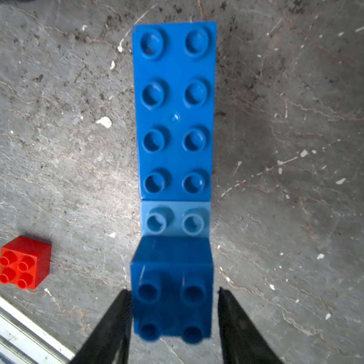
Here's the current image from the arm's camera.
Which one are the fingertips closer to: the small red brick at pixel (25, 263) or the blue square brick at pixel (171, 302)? The blue square brick
